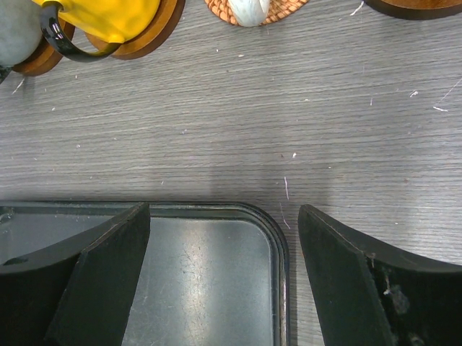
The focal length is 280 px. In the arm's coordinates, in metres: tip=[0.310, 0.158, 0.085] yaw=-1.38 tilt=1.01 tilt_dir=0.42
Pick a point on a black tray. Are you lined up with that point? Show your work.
Black tray: at (278, 244)
Spot straight below the gripper: (248, 208)
Error right in the image ~ 0.017 m
Error up in the image ~ -0.026 m
Image right, in the arm's axes = (cos(yaw), sin(yaw)) = (cos(-1.38), sin(-1.38)) = (0.190, -0.982)
Image up, in the arm's axes = (-sin(yaw), cos(yaw)) = (0.982, 0.190)
Move = error right * image right + error up * image up = 0.017 * (0.190, -0.982) + (-0.026) * (0.982, 0.190) = (-0.022, -0.022) m
New position = tip + move = (0.310, 0.158) + (-0.022, -0.022) = (0.288, 0.136) m
Length of the move = sqrt((-0.022)**2 + (-0.022)**2) = 0.031 m
Lined up (within 0.02 m)? 0.031 >= 0.02, so no
